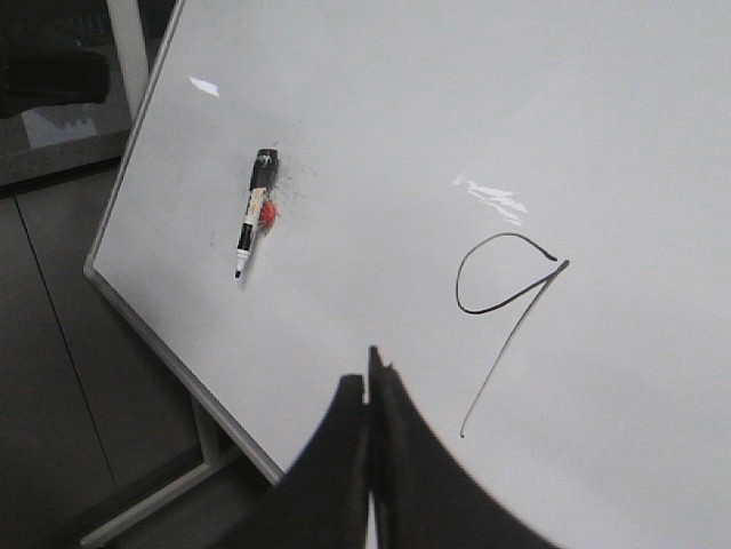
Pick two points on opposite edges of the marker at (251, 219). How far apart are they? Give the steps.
True size ≈ 14.2 cm
Edge pixels: (237, 277), (269, 149)
Size in pixels = sqrt((269 - 237)^2 + (277 - 149)^2) = 132 px
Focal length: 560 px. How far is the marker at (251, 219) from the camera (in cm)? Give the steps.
Distance from the camera = focal length * true size / size in pixels = 560 * 14.2 / 132 = 60.2 cm
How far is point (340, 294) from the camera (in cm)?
53.3
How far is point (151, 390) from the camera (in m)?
1.149
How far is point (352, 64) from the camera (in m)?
0.557
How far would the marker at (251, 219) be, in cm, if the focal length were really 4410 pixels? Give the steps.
Distance from the camera = focal length * true size / size in pixels = 4410 * 14.2 / 132 = 474.4 cm
